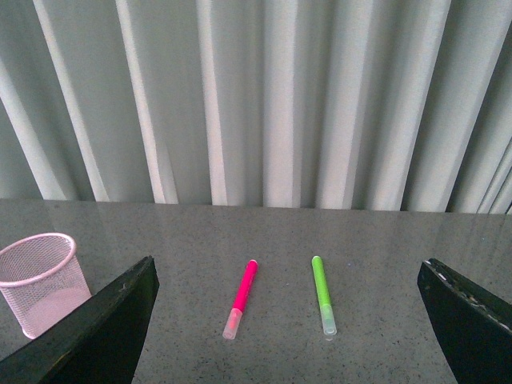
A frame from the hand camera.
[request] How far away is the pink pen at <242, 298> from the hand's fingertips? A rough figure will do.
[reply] 35 centimeters.
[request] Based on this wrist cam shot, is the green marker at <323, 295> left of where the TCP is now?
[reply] Nope.
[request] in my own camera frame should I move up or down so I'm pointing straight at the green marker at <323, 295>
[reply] Down.
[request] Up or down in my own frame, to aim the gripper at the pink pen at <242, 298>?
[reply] Down.
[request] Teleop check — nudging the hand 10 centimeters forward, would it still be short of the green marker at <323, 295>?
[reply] Yep.
